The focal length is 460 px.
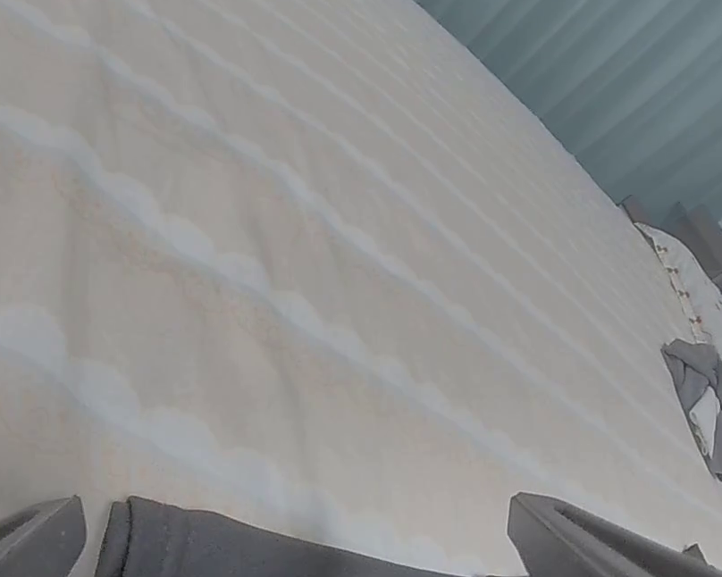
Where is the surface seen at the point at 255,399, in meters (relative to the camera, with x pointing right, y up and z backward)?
(-0.038, -0.041, -0.163)

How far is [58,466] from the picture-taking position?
0.104 metres

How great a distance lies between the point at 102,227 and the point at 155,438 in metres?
0.081

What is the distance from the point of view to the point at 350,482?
0.172m

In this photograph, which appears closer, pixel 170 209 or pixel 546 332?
pixel 170 209

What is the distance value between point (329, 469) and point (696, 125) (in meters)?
1.955

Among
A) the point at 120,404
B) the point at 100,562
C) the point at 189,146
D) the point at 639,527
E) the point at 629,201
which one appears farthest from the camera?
the point at 629,201

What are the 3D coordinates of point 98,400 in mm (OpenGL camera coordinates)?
(-78, -34, -122)

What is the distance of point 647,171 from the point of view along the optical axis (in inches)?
64.97

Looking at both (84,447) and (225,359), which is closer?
(84,447)

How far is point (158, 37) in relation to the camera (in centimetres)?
24.7

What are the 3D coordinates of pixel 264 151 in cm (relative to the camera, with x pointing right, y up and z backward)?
(-5.4, 7.8, -25.1)

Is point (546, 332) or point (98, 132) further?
point (546, 332)

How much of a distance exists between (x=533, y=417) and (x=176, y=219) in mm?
253

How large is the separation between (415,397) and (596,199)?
110.1cm

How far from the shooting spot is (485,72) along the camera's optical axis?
1080 millimetres

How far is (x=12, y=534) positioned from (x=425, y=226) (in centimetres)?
30.8

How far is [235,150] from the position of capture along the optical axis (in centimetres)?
23.5

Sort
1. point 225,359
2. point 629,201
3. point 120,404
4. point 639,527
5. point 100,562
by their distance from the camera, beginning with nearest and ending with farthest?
point 100,562
point 120,404
point 225,359
point 639,527
point 629,201

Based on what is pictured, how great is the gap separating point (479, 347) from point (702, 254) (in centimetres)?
194.2

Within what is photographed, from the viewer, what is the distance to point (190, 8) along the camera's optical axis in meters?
0.296

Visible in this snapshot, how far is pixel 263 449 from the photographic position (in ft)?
0.507

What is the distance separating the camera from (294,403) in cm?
17.4
